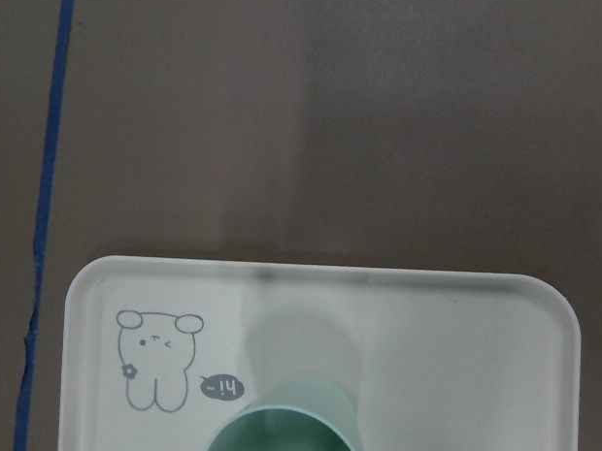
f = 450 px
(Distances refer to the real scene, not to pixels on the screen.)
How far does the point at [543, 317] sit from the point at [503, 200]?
~0.072 metres
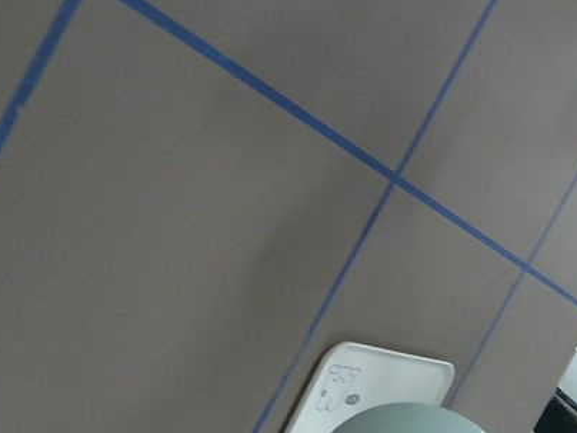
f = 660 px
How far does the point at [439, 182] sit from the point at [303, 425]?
~0.320 metres
